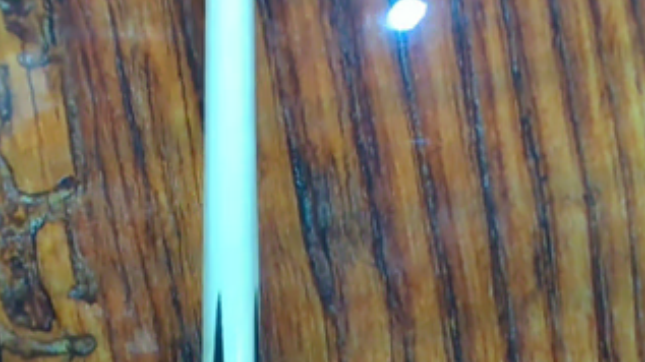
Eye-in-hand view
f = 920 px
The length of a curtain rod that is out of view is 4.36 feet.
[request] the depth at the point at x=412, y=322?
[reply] approximately 31.7 cm
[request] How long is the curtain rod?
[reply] The curtain rod is 4.36 feet long.
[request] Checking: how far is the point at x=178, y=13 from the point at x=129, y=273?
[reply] approximately 8.3 cm
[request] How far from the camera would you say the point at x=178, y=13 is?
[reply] approximately 28.3 cm
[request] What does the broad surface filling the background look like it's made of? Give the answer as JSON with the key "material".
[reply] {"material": "wood, or something with a wood-grain look"}
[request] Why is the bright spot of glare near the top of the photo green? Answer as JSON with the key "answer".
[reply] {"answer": "The bright spot of glare isn't green; it looks white with a bluish tinge."}
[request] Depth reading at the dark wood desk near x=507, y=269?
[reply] approximately 32.4 cm
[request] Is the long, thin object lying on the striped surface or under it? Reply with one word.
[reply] On
